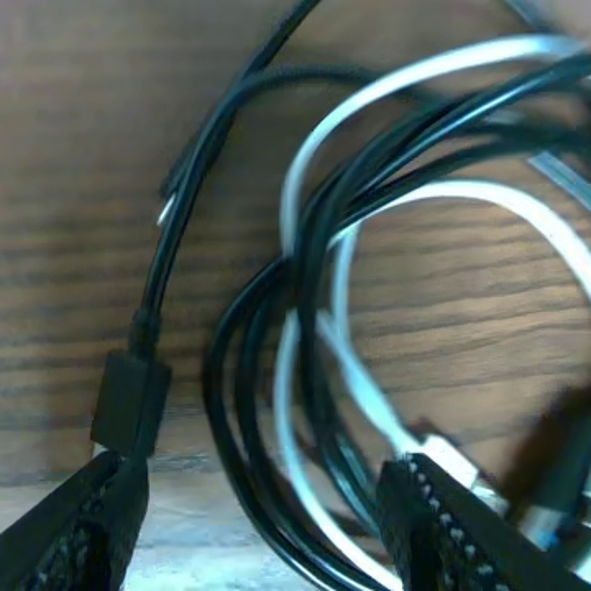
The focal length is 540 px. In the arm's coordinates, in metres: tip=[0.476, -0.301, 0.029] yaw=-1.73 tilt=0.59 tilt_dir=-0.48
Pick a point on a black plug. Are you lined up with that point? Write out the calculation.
Black plug: at (130, 403)
Where the gripper would land: (231, 451)
Offset right in the picture ≈ -0.023 m
Offset up in the picture ≈ 0.012 m
Picture right, in the arm's axes = (cos(yaw), sin(yaw)) = (cos(-1.73), sin(-1.73)) = (-0.159, -0.987)
Picture up, in the arm's axes = (-sin(yaw), cos(yaw)) = (0.987, -0.159)
Move = offset right × picture right + offset up × picture up = -0.023 × (-0.159, -0.987) + 0.012 × (0.987, -0.159) = (0.016, 0.021) m
Goal = tip + move = (0.476, -0.301) + (0.016, 0.021) = (0.492, -0.280) m
Length of the move = √(0.016² + 0.021²) = 0.026 m
Lined up (within 0.02 m)? 0.026 ≥ 0.02, so no
